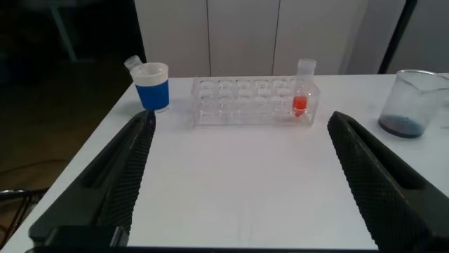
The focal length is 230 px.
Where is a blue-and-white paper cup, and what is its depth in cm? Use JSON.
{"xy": [151, 98], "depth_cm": 47.8}
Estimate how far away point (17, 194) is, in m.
1.084
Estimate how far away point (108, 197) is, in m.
0.071
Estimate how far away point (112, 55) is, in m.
3.220
